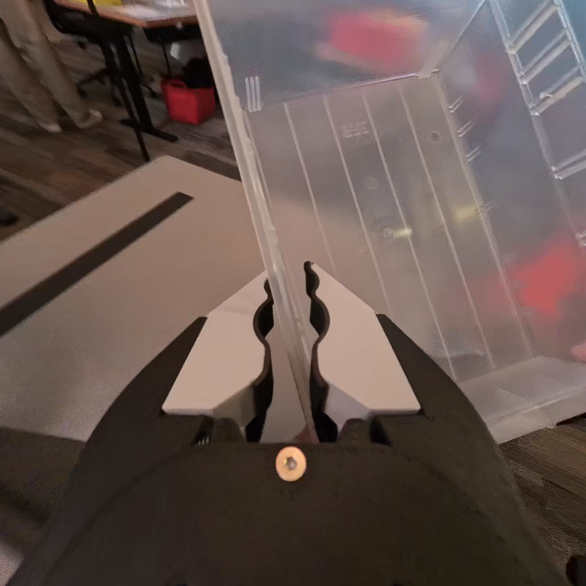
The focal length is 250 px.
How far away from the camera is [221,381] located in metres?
0.070

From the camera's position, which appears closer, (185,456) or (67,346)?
(185,456)

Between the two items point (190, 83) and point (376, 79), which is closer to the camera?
point (376, 79)

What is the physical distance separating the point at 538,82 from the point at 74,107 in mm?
2942

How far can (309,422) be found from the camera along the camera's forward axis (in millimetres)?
112

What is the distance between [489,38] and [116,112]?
3.147 meters

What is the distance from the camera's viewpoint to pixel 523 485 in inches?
35.56

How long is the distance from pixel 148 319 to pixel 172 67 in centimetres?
404.8

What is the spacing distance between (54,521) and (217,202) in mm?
611

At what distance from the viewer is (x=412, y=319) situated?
19.9cm

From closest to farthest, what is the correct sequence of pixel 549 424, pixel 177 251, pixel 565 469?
pixel 549 424 < pixel 177 251 < pixel 565 469

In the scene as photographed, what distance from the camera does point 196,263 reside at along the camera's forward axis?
46.8cm

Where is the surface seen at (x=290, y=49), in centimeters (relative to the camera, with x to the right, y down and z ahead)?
(-0.2, -17.3, 17.6)

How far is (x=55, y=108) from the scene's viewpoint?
1.972 meters

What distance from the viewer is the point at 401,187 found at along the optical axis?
0.206 meters

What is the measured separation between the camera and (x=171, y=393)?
6.6 centimetres

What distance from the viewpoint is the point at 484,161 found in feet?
0.658

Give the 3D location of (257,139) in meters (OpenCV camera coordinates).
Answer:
(-0.029, -0.122, 0.197)

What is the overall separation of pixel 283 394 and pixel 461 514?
32.3 centimetres

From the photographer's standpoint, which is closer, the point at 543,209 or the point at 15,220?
the point at 543,209

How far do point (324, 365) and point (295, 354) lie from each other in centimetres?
3.8

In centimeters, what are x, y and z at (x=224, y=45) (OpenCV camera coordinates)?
(-4.4, -15.7, 15.7)

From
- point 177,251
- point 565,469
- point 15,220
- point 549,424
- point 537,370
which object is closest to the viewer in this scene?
point 549,424
